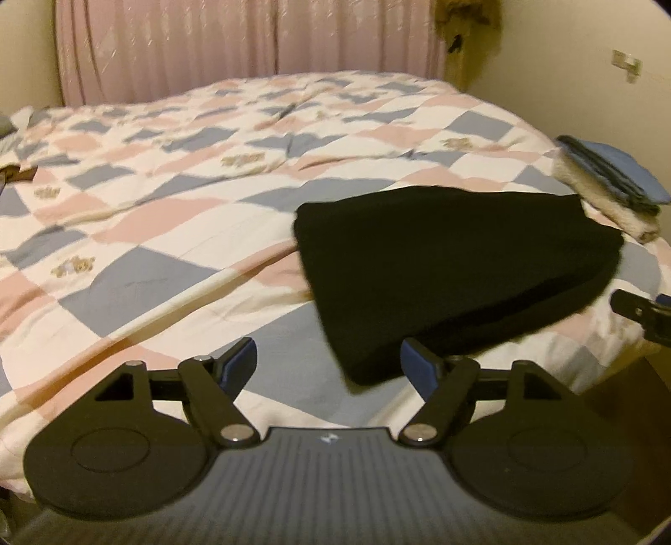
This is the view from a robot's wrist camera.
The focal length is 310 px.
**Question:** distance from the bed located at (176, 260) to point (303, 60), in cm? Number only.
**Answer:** 180.2

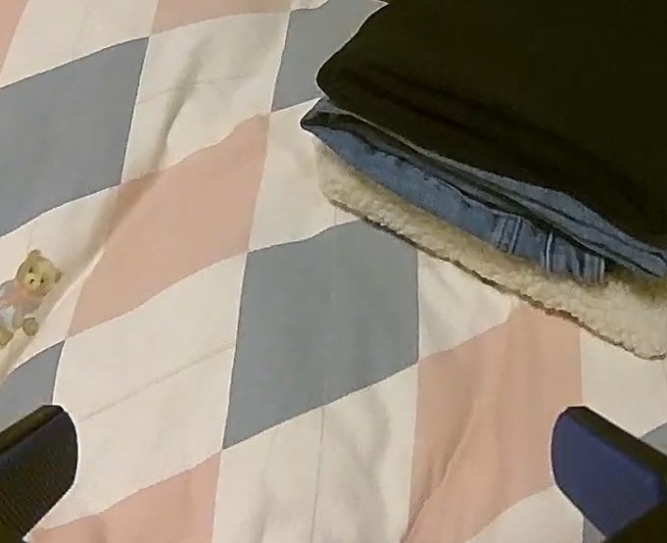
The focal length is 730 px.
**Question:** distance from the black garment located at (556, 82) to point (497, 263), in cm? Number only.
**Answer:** 12.5

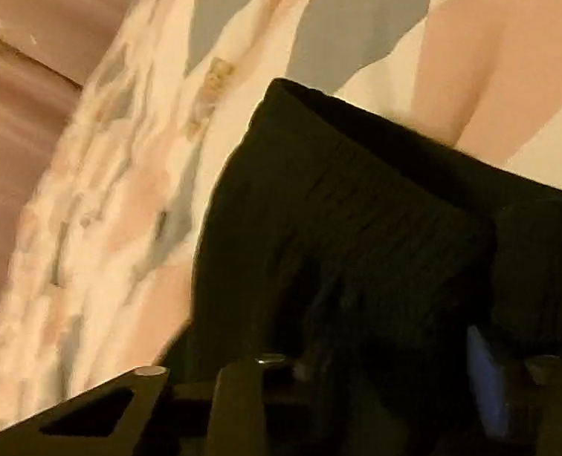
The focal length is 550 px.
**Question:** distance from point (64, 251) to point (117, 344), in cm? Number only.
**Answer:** 45.2

